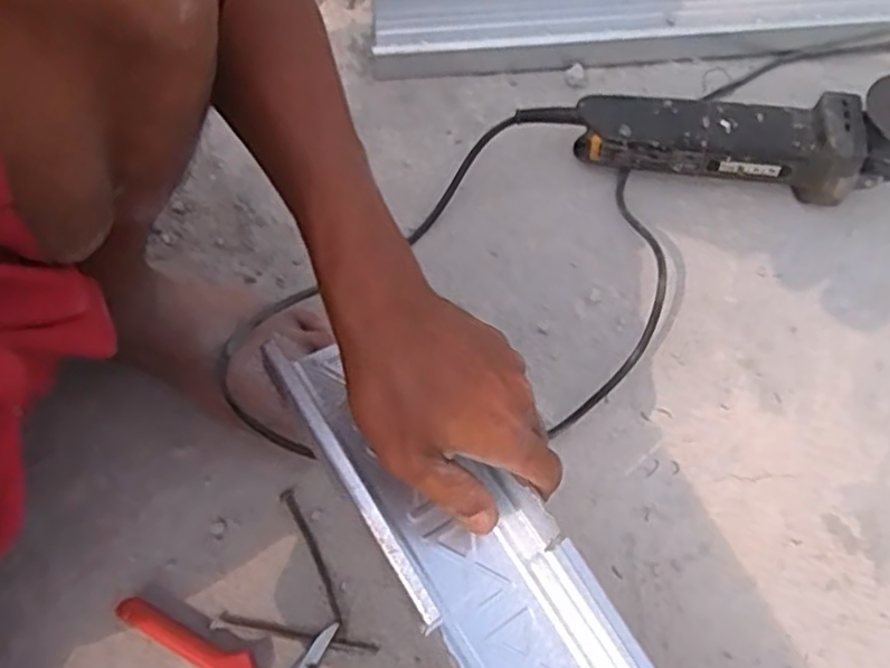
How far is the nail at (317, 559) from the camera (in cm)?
46.4
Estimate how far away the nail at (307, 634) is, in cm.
44.3
